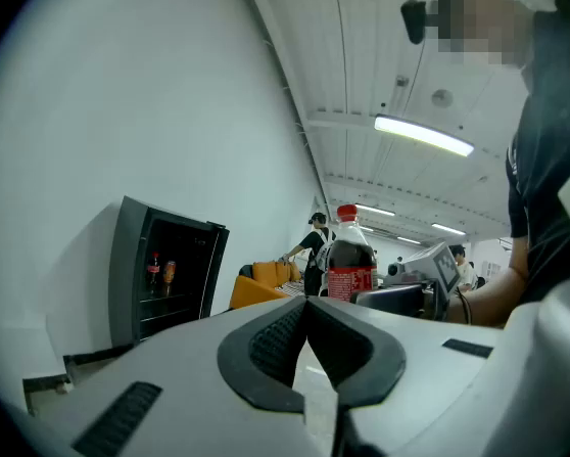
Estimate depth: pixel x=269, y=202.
roughly 194.3 centimeters
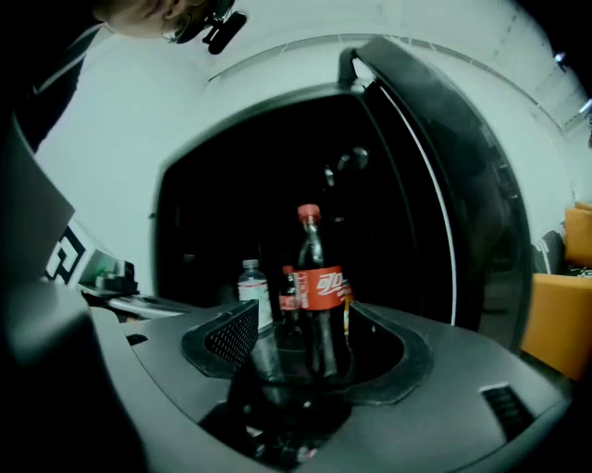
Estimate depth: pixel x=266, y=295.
roughly 32.4 centimeters
